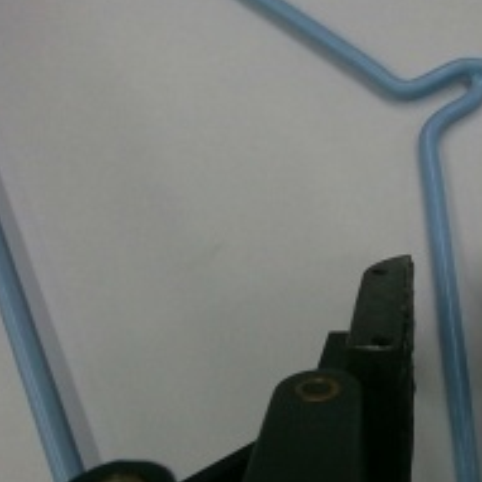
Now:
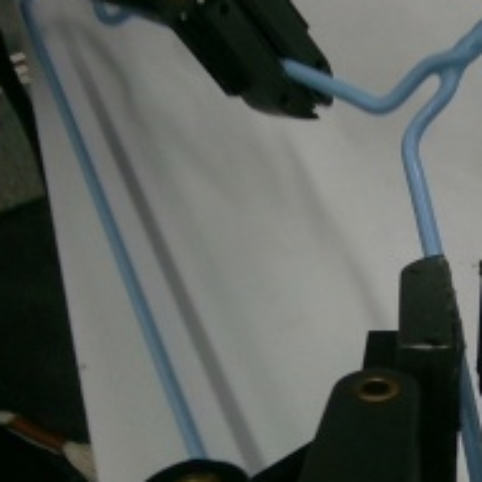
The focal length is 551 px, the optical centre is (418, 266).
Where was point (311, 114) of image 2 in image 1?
moved
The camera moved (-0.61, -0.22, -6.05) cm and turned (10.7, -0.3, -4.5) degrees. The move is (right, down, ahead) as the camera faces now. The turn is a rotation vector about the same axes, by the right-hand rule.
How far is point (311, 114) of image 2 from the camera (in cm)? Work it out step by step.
Same point in image 1: it moved, so can't triangulate
Estimated depth ≈ 16.4 cm
